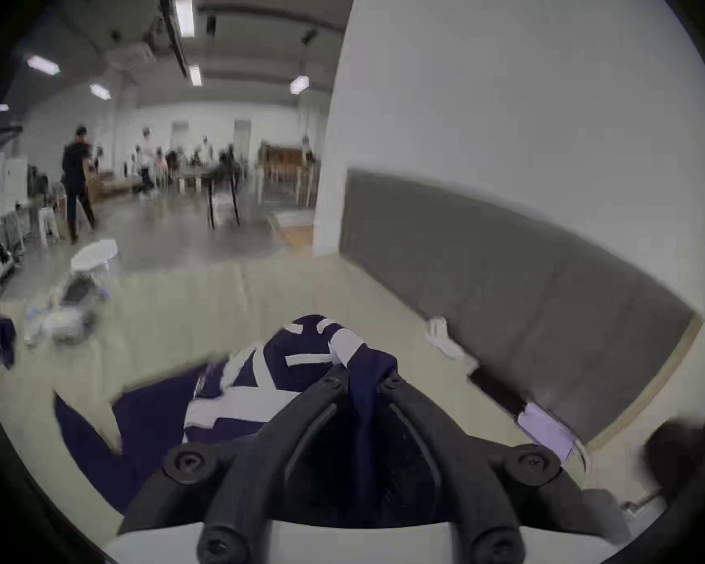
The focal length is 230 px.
[INFO] pixel (334, 411) depth (centimetres): 8.0
[INFO] pixel (201, 219) depth (from camera) (centimetres): 282.7
[INFO] pixel (443, 405) distance to camera (centimetres): 38.9
[INFO] pixel (303, 217) camera depth (centimetres): 326.1
[INFO] pixel (334, 411) to pixel (175, 262) dist (centimetres): 227.2
[INFO] pixel (410, 323) z-depth (centimetres): 62.1
